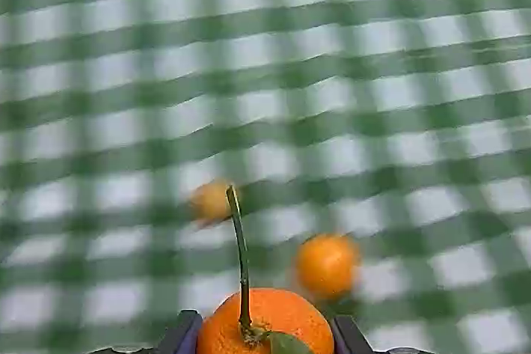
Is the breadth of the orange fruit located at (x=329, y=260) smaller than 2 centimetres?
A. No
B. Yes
A
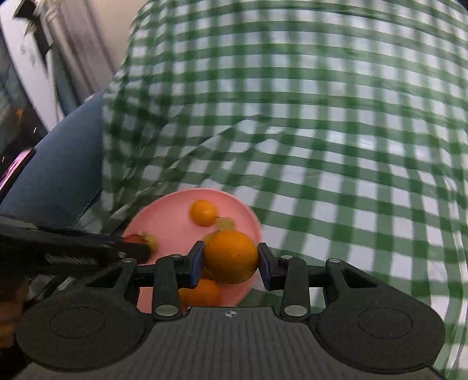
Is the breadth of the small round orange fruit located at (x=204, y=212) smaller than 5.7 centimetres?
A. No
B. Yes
B
